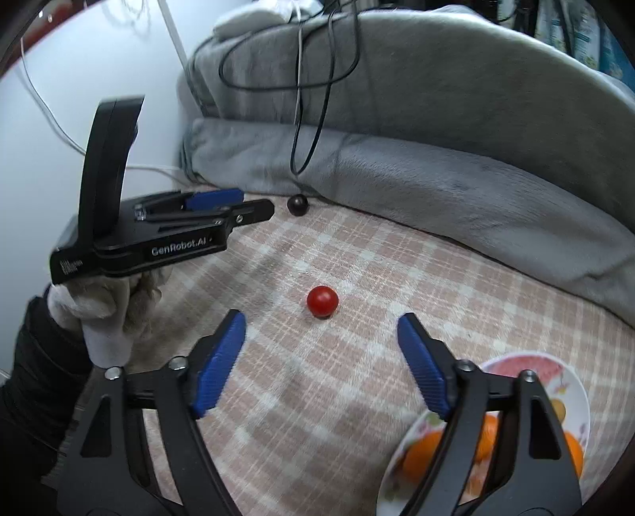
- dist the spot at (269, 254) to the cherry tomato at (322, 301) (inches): 3.4
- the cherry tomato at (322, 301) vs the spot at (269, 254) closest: cherry tomato at (322, 301)
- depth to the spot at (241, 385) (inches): 6.8
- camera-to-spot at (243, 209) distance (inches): 6.9
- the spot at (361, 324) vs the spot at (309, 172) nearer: spot at (361, 324)
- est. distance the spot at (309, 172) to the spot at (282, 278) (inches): 4.5
